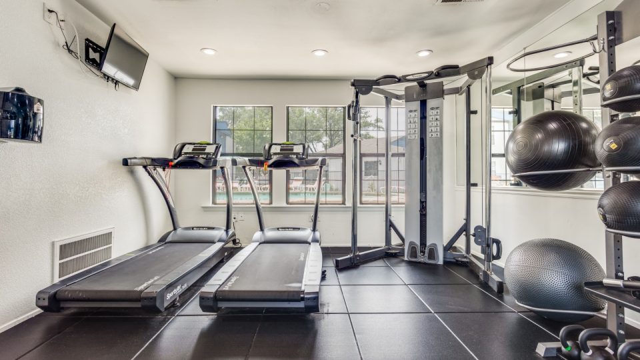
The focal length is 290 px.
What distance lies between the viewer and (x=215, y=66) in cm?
413

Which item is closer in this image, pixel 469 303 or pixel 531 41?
pixel 469 303

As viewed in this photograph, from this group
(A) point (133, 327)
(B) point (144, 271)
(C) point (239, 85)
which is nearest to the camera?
(A) point (133, 327)

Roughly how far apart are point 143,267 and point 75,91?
1757mm

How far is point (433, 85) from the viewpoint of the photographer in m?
3.60

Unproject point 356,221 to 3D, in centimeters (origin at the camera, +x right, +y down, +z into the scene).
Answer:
(46, 52, 360)

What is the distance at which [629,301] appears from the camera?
146 centimetres

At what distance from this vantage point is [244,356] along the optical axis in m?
1.77

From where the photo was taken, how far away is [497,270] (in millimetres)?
3426

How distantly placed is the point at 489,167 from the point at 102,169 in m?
4.07

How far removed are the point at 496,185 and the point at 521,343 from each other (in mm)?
2288

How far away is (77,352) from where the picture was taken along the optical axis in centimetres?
180

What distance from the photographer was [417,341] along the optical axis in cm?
193

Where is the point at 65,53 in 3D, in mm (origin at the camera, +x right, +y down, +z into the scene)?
(-2274, -1130, 2557)

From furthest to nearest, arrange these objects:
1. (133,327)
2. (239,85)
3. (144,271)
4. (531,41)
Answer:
(239,85) > (531,41) > (144,271) > (133,327)

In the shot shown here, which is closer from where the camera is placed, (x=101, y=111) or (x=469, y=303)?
(x=469, y=303)

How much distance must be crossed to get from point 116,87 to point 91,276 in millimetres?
2034

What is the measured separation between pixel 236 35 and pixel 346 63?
1.53m

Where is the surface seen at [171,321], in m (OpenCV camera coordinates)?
(-1.15, 1.09, 2.20)

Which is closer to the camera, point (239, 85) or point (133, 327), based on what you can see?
point (133, 327)

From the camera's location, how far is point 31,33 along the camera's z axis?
7.34 ft

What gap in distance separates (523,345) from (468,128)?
2.55 meters

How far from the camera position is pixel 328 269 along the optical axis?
3459 mm
